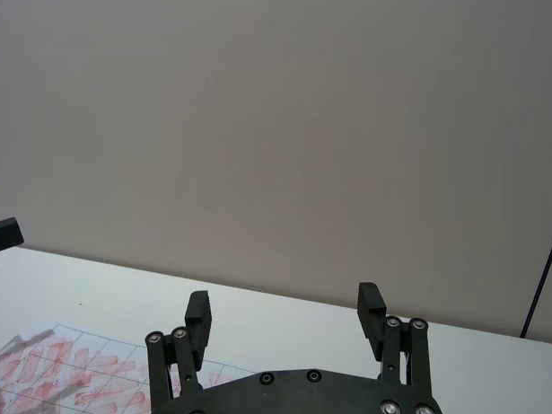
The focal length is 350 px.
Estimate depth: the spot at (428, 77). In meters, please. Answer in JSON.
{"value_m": 0.325}
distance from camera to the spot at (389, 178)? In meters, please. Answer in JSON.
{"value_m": 0.370}
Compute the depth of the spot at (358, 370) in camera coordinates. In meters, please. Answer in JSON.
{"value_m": 0.354}
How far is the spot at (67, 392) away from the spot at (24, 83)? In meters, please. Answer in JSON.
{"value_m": 0.366}
